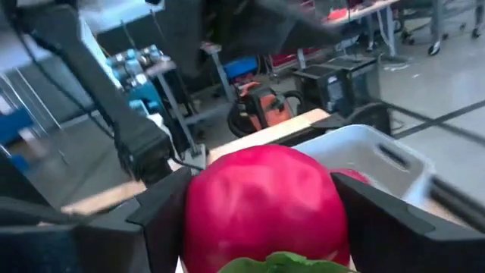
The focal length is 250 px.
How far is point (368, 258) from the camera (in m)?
0.081
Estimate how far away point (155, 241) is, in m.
0.069
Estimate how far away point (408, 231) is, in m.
0.065
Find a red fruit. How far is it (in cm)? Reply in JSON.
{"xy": [265, 208], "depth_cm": 7.7}
